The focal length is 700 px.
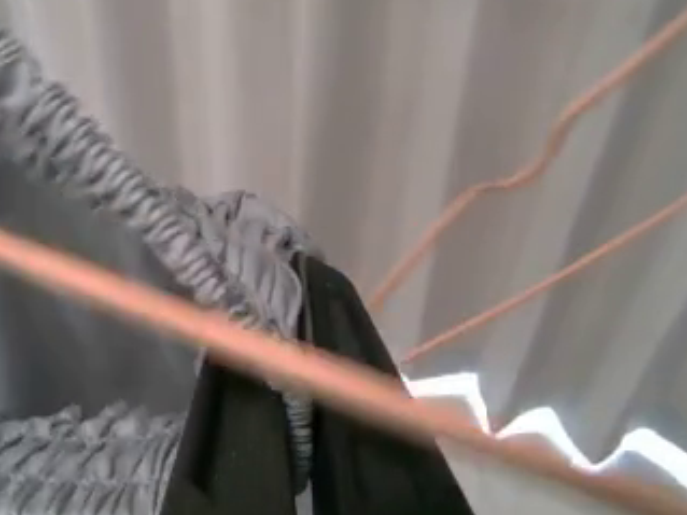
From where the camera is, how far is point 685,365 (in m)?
1.20

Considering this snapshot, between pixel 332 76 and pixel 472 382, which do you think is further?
pixel 472 382

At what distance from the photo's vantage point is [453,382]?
144.0cm

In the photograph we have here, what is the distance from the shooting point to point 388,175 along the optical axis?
3.990ft

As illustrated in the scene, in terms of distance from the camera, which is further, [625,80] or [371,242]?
[371,242]

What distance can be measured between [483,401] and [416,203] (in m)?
0.45

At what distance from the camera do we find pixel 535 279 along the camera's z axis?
3.962 feet

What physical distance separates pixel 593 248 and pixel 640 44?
0.31 meters

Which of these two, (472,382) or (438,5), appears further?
(472,382)

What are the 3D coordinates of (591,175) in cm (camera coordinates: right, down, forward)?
(34.2, -11.4, 106.5)

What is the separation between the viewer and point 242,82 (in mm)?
1216

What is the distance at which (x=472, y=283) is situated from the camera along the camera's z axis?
4.169ft

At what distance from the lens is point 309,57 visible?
3.723ft

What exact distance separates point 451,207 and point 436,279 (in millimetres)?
156

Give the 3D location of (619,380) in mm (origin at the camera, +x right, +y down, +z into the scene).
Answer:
(455, 209, 1249)

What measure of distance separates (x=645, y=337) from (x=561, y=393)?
205mm

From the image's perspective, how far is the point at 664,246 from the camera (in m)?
1.09

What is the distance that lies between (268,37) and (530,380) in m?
0.76

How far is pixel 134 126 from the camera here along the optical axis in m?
1.36

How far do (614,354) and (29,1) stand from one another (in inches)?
48.28

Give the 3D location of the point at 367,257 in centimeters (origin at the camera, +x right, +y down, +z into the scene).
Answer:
(3.8, 0.1, 134.2)
